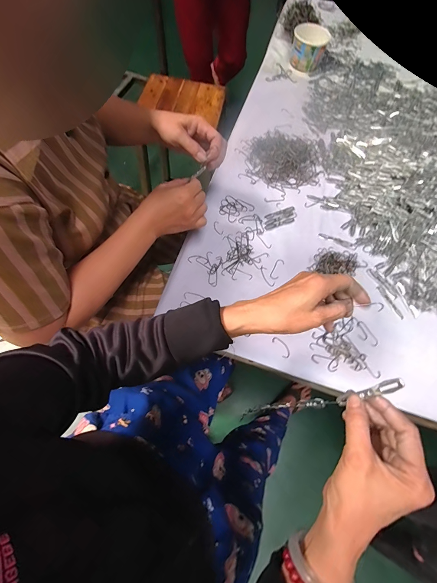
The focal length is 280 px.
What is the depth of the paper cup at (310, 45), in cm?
75.6
